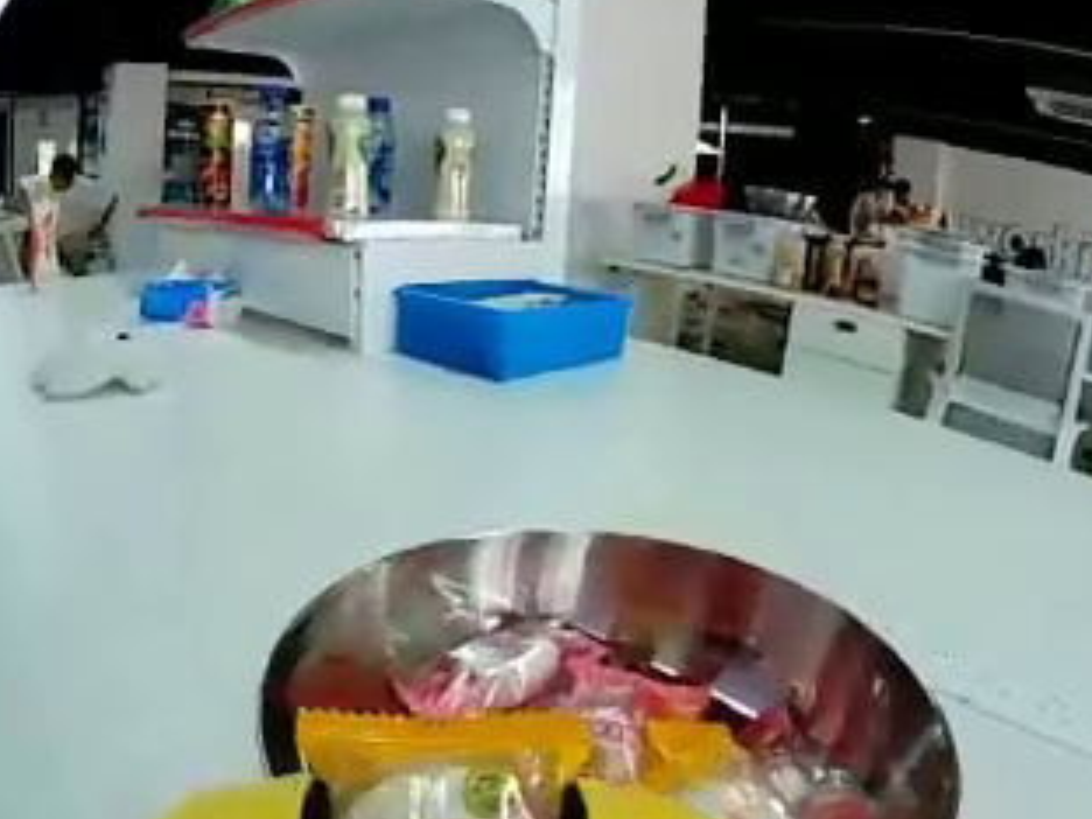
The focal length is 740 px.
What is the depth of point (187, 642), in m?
0.345
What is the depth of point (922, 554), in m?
0.467
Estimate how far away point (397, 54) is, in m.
1.176
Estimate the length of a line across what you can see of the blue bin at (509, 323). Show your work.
True size: about 32.3 cm
Edge pixels: (393, 330), (628, 330)
Apparent size = 628 - 393 = 235 px
